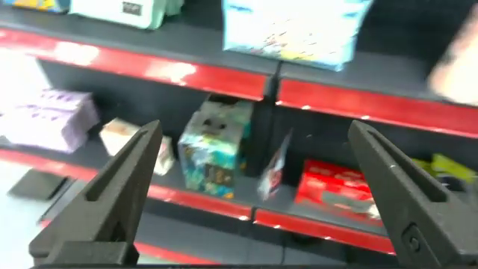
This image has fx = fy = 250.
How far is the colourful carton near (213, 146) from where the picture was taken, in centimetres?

55.2 cm

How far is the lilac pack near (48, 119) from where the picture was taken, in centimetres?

76.5 cm

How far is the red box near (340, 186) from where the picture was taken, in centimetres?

59.6 cm

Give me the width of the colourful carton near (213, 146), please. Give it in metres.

0.140 m

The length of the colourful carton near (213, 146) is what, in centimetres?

25.3 cm

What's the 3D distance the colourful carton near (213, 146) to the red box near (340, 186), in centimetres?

32.3 cm

